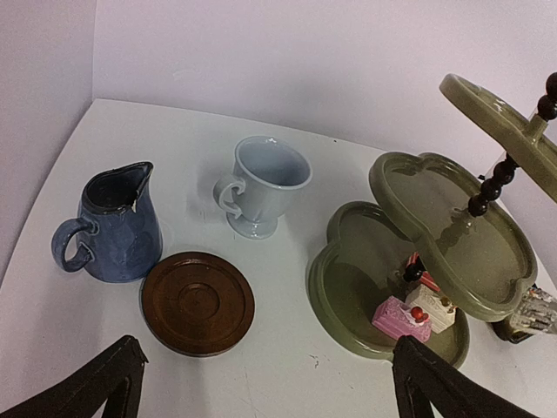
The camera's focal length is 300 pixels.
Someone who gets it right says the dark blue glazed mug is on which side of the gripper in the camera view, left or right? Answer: left
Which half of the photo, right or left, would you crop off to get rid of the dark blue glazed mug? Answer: left
